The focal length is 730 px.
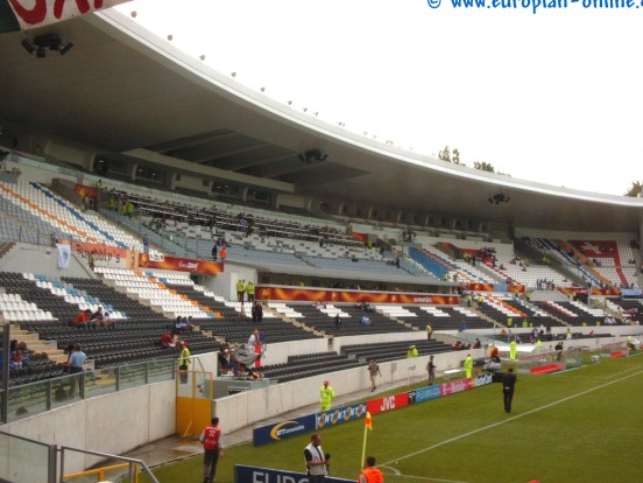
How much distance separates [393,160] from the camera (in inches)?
1798

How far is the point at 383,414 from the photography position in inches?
891

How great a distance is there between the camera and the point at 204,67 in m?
29.8

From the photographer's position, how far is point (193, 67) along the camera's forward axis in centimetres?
2907

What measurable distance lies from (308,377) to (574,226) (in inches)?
2197

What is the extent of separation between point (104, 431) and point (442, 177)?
1545 inches

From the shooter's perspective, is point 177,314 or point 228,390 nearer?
point 228,390

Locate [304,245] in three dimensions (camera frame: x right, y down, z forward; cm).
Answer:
(-109, 26, 4713)

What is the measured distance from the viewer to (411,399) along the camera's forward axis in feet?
81.6

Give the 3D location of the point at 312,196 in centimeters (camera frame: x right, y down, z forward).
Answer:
(-68, -348, 5669)

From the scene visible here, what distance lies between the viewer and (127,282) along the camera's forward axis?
28.6 metres

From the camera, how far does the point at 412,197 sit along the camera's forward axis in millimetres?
59145

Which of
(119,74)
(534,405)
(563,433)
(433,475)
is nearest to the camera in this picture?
(433,475)

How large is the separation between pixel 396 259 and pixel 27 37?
112 feet

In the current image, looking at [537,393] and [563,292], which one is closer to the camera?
[537,393]

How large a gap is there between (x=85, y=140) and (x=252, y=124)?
9.30 metres

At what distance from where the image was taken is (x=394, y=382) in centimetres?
3206

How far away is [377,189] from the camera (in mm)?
55306

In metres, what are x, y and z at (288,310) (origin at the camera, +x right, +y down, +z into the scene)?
(-1.64, 3.43, 36.16)

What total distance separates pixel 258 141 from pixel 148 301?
54.5 ft

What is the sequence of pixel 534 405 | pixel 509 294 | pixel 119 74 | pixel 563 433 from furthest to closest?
1. pixel 509 294
2. pixel 119 74
3. pixel 534 405
4. pixel 563 433

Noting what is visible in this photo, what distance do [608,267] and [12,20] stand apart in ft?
234
